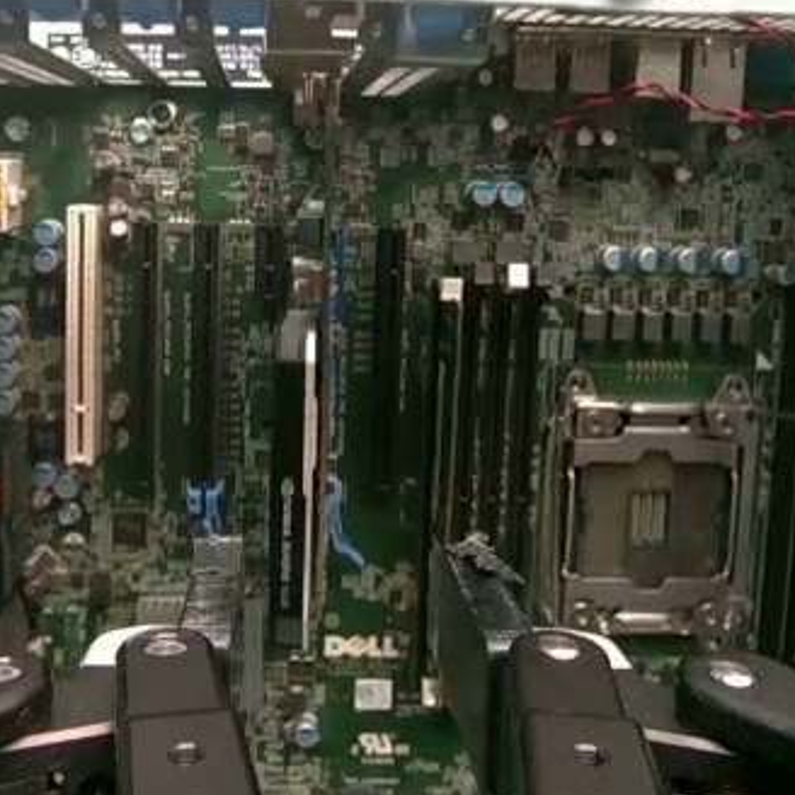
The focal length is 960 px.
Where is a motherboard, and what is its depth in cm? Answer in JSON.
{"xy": [466, 335], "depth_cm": 32.4}
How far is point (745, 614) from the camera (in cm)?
33.9
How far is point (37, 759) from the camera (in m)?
0.089
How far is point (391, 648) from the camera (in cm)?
34.1
